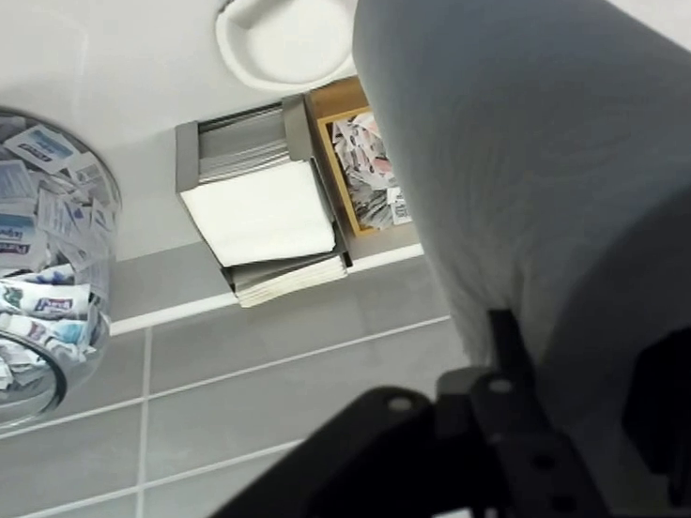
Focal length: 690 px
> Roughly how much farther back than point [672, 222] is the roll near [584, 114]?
Approximately 2.6 centimetres.
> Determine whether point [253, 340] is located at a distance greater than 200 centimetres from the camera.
No.
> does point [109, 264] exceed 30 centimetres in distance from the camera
Yes.
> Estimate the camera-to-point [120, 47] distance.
Approximately 70.1 centimetres.
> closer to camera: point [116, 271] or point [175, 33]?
Point [175, 33].
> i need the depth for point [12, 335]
Approximately 63.7 centimetres.
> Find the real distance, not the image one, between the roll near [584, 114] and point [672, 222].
Approximately 3.7 centimetres.
